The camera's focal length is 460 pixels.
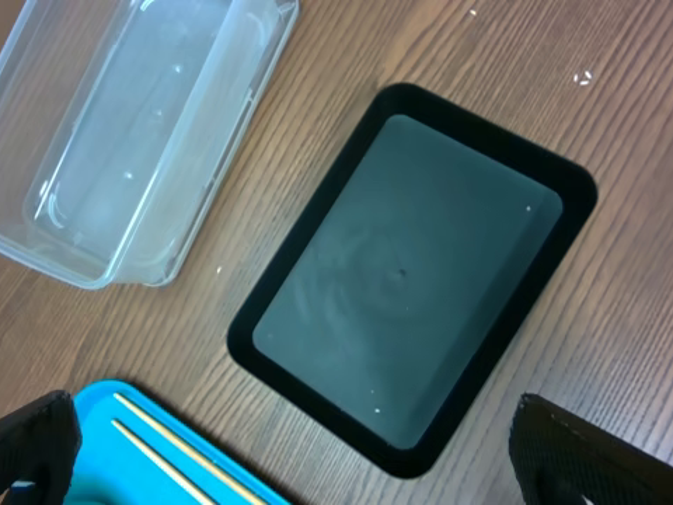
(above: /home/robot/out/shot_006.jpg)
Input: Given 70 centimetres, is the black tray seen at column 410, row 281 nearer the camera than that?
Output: Yes
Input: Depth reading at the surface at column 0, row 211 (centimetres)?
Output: Estimated at 39.2 centimetres.
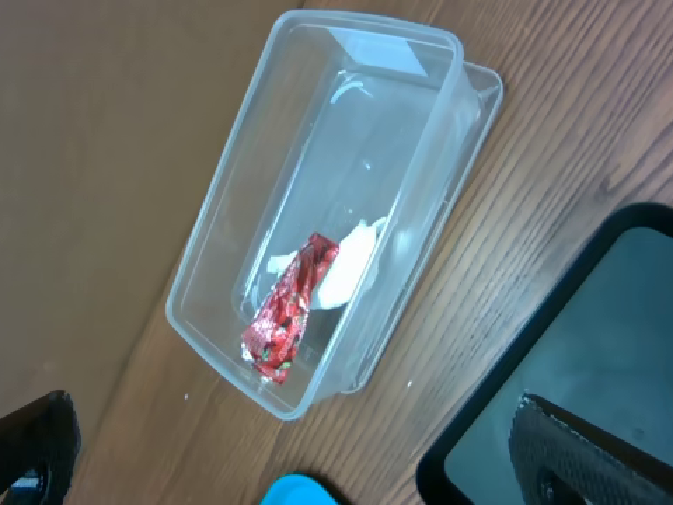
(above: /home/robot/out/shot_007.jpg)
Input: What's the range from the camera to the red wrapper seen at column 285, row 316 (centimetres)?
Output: 40.9 centimetres from the camera.
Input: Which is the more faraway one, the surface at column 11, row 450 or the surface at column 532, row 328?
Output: The surface at column 532, row 328, it's more distant.
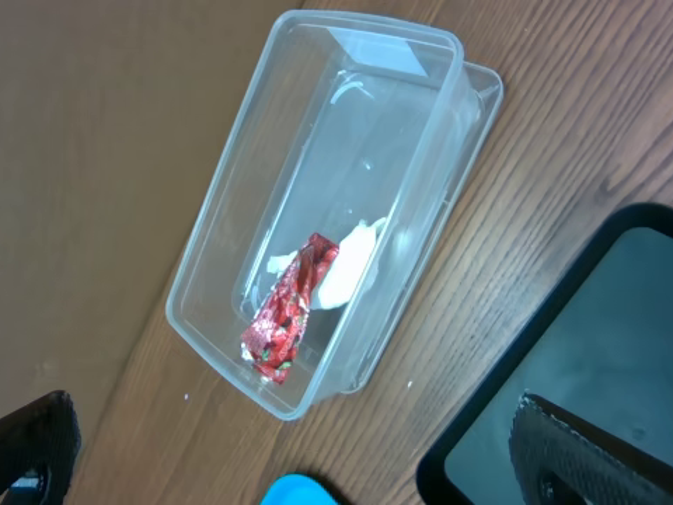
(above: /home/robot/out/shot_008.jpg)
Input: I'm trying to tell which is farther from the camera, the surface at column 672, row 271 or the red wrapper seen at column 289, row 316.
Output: The more distant is the red wrapper seen at column 289, row 316.
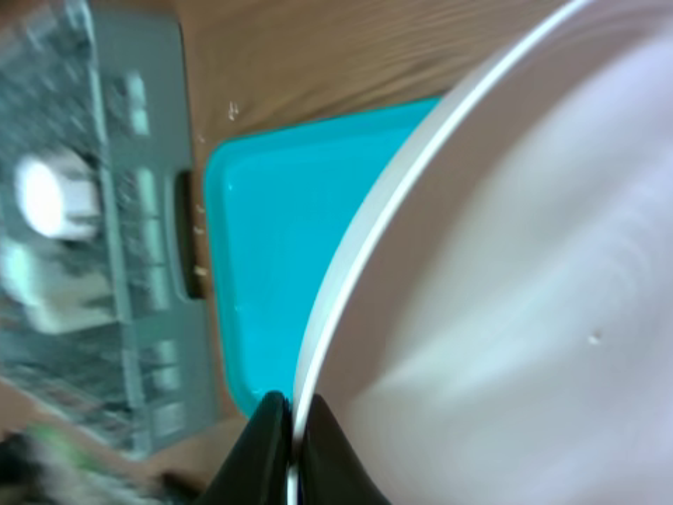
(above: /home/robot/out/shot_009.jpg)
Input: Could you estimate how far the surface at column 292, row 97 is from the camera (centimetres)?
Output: I'd estimate 41.1 centimetres.
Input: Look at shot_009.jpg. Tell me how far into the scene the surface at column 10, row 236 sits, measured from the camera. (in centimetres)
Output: Roughly 67.1 centimetres.
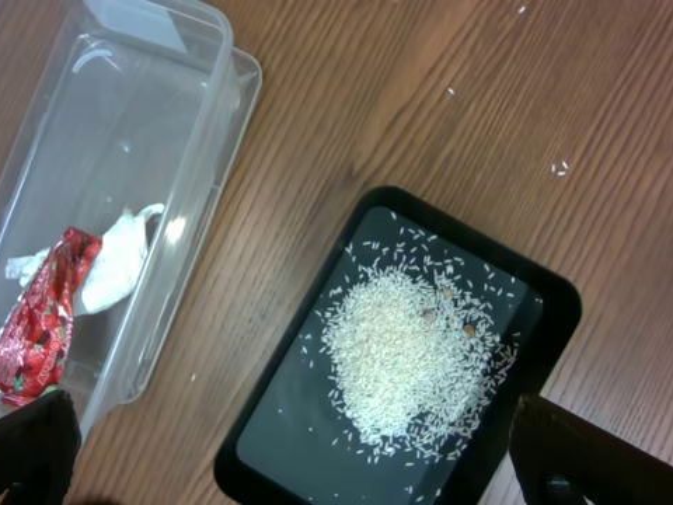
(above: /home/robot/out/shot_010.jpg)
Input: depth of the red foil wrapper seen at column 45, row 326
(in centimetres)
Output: 31.6 centimetres, roughly.
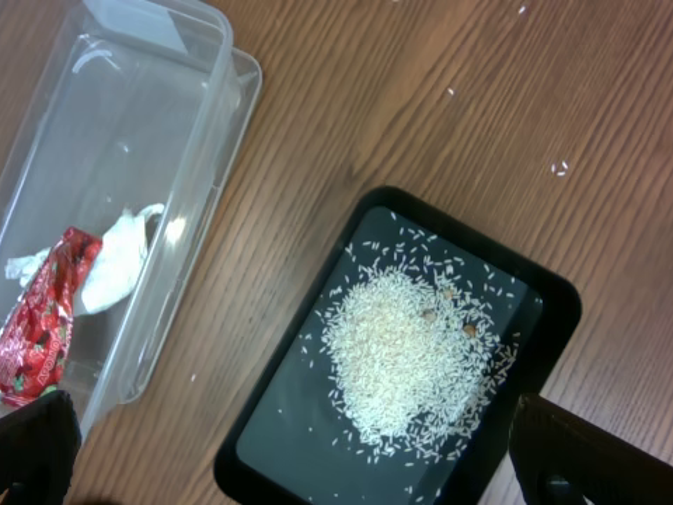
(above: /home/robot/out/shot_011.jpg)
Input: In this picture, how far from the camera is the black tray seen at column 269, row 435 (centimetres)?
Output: The depth is 38.0 centimetres.
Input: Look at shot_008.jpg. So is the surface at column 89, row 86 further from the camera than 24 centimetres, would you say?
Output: Yes
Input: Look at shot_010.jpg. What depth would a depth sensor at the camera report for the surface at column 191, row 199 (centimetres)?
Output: About 35.3 centimetres.
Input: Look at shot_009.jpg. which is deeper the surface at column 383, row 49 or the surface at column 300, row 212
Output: I think the surface at column 300, row 212.
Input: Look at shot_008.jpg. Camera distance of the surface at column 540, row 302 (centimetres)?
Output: Somewhere near 37.0 centimetres.
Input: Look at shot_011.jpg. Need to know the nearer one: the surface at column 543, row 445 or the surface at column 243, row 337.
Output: Going with the surface at column 543, row 445.
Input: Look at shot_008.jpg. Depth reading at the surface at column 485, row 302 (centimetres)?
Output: Maybe 39.0 centimetres.
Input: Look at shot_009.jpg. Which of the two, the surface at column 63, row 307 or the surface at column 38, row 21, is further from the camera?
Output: The surface at column 63, row 307, I'd say.
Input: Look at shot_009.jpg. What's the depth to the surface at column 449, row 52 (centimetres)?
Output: 33.2 centimetres or so.
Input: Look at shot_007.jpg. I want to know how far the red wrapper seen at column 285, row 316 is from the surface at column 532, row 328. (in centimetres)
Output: Best guess: 20.1 centimetres.
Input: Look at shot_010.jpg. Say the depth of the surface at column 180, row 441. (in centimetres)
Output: The depth is 38.0 centimetres.
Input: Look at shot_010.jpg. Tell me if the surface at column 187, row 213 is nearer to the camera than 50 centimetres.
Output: Yes
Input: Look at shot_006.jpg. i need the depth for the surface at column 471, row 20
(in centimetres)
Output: 42.1 centimetres from the camera.
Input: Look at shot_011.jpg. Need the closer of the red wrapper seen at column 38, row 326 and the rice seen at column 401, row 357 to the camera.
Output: Should be the red wrapper.
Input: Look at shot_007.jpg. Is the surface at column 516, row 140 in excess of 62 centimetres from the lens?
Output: No
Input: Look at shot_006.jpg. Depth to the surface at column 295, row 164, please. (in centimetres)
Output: It's roughly 42.1 centimetres from the lens.
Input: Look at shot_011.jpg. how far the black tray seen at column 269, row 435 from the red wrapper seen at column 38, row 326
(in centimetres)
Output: approx 20.2 centimetres
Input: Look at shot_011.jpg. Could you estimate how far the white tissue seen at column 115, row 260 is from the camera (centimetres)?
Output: It's 34.7 centimetres away.
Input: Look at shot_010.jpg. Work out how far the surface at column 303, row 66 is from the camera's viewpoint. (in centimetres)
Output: 39.4 centimetres, roughly.
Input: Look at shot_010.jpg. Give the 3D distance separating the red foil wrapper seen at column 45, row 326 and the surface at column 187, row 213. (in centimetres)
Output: My estimate is 13.4 centimetres.
